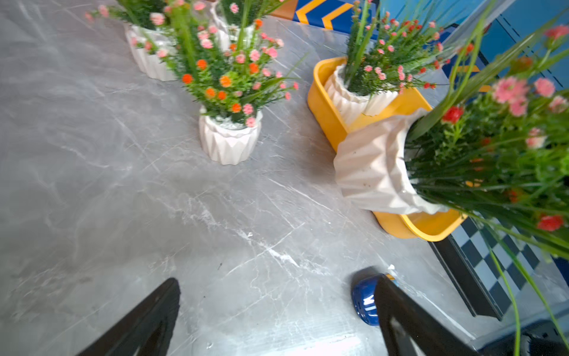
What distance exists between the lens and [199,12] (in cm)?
18.5

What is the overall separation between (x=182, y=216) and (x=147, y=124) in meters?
0.152

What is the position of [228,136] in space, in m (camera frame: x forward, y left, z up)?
(0.265, 0.067, 0.047)

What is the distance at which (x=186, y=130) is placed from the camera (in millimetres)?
327

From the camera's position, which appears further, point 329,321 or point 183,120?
point 183,120

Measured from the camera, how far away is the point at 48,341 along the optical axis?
0.199 meters

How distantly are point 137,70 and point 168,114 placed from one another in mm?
102

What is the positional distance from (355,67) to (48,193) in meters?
0.465

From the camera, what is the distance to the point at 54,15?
339mm

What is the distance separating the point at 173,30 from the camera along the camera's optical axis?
0.633 feet

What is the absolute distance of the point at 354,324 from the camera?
286 mm

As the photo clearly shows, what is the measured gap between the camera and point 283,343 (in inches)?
9.95

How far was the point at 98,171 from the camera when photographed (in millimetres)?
269

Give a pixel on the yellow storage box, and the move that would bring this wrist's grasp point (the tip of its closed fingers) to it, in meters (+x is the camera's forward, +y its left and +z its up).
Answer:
(319,102), offset (0.280, -0.078, 0.178)

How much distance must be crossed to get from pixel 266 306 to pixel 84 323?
198mm

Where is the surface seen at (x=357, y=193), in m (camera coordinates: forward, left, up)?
(0.213, -0.085, -0.019)

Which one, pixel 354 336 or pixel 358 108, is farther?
pixel 358 108

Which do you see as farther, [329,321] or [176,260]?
[329,321]
